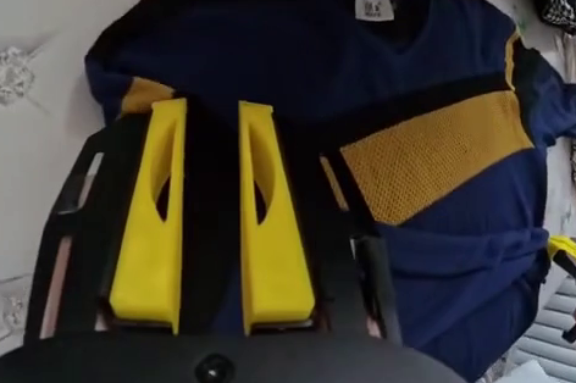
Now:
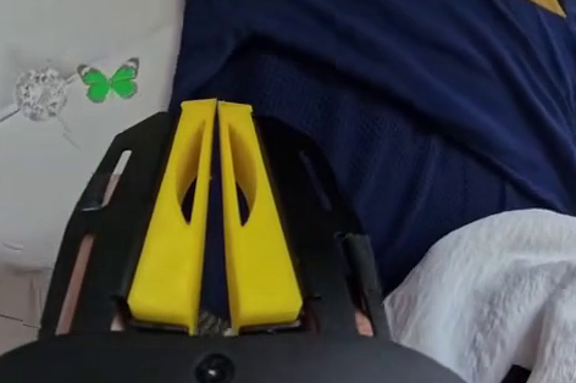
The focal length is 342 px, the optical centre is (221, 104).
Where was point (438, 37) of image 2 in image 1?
[416, 295]
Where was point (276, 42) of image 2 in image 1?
out of view
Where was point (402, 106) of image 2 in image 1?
hidden
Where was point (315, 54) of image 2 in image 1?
out of view
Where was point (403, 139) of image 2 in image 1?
out of view
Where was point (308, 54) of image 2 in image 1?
out of view
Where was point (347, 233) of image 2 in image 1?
on the gripper
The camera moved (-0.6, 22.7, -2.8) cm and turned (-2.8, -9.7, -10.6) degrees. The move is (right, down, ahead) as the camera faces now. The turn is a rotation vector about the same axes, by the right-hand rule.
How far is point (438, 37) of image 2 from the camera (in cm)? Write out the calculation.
In image 1: (416, 295)
Lens distortion: too large to triangulate
Depth by eye ≈ 23.4 cm
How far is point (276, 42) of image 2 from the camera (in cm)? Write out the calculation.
In image 1: out of view, so can't triangulate
Depth by eye ≈ 20.4 cm
